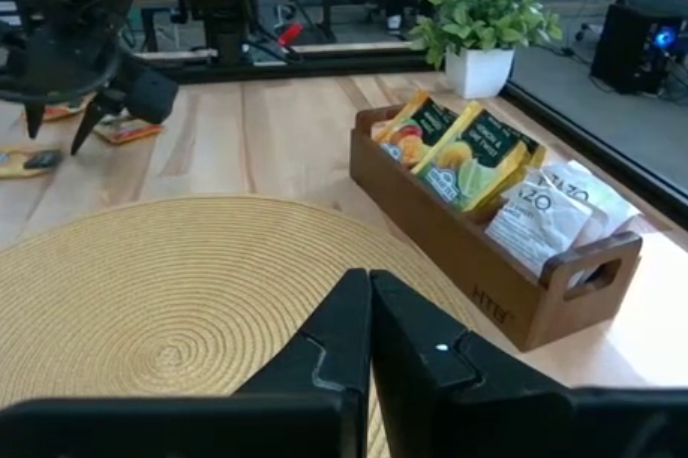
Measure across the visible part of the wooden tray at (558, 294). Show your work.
Actual span ~ 25.0 cm
Opposite edges: (350, 170), (617, 313)
Span in the image = sqrt((617 - 350)**2 + (313 - 170)**2) = 303 px
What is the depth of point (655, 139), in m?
2.658
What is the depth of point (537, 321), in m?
0.281
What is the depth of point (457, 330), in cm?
7.5
